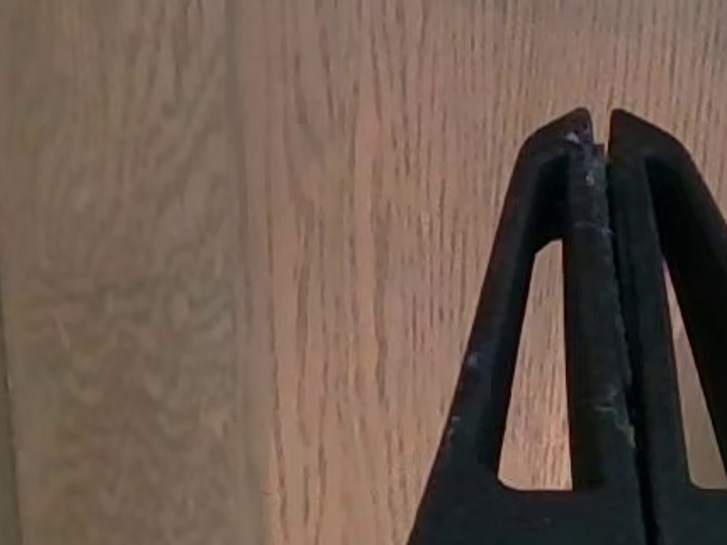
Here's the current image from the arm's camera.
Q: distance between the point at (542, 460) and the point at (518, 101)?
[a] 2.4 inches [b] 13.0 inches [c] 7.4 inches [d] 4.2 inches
[c]
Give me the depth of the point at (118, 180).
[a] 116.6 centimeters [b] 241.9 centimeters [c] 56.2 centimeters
[c]
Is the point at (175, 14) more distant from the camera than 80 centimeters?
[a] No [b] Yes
[a]
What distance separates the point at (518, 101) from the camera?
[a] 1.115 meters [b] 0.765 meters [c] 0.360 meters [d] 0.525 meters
[d]
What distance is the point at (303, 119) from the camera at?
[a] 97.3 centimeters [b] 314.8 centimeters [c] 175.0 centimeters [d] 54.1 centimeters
[d]
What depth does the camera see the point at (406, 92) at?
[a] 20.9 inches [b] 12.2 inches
[a]
